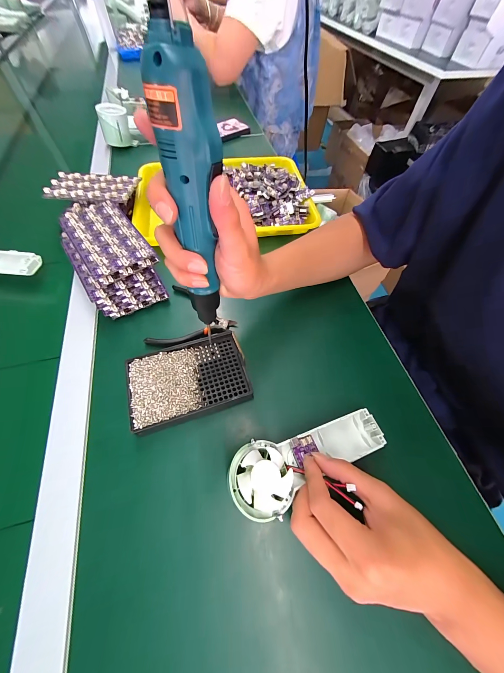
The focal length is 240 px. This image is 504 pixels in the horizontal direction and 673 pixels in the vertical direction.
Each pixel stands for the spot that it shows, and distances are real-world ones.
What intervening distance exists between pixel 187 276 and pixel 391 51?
154.8cm

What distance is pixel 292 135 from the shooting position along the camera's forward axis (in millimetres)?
919

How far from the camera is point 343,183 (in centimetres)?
154.8

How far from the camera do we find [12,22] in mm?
1051

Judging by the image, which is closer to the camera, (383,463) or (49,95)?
(383,463)

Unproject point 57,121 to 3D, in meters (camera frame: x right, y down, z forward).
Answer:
(-1.289, -1.425, 1.583)

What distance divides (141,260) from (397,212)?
1.074 ft

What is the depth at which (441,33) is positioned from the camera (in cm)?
94.3

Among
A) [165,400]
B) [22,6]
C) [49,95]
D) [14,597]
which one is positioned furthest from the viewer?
[49,95]

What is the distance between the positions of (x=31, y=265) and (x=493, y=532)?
653mm

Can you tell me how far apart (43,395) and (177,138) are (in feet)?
1.767

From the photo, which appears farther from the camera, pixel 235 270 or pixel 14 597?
pixel 14 597

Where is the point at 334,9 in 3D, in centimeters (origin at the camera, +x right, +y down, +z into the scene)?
(47.1, -185.9, 135.7)

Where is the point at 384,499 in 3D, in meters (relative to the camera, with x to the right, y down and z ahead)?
(0.110, 0.135, 0.197)

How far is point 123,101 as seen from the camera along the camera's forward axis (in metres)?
0.640

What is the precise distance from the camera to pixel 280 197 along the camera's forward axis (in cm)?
46.8

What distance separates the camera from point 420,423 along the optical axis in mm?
290

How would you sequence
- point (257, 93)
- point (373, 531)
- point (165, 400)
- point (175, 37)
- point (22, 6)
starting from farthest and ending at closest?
point (22, 6), point (257, 93), point (165, 400), point (373, 531), point (175, 37)

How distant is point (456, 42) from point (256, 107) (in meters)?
0.883

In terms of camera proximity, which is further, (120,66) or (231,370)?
(120,66)

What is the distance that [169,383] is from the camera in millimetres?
280

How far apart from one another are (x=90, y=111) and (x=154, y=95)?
2411 millimetres

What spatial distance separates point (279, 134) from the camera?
90.0cm
